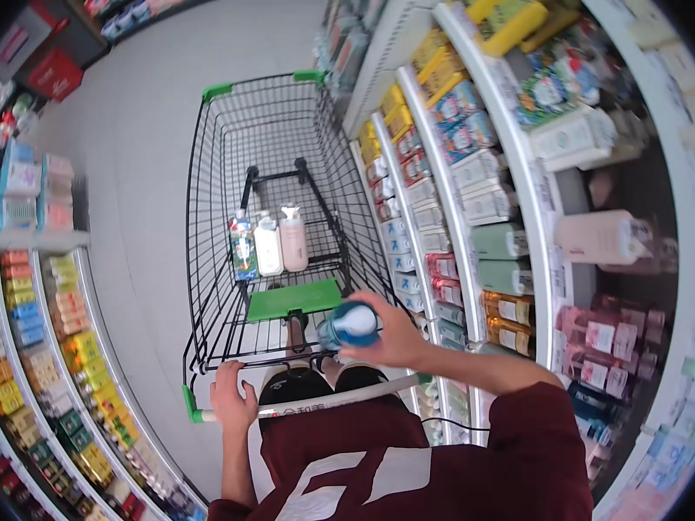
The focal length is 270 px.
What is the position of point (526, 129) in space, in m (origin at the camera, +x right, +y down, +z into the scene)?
(0.345, -0.254, 0.381)

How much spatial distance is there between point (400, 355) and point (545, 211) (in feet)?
1.24

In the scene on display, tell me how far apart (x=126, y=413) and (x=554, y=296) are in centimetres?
204.1

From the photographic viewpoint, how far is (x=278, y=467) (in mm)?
399

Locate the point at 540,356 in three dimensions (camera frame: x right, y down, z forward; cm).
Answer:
(41.3, 20.1, 42.9)

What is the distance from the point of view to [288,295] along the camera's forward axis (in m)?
0.73

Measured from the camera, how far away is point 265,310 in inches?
26.89

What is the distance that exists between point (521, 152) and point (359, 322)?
42.0 cm

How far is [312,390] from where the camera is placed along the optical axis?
2.252 ft

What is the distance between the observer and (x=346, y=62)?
75.9 centimetres

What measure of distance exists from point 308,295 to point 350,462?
476mm

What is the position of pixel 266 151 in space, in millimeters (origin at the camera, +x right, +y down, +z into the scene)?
(-295, -402, 886)

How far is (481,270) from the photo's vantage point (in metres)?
0.66

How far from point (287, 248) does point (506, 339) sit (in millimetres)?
746

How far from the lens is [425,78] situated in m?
0.61

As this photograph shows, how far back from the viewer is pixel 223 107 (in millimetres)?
672

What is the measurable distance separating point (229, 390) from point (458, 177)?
2.366 ft

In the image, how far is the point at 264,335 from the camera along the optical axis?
1.06m
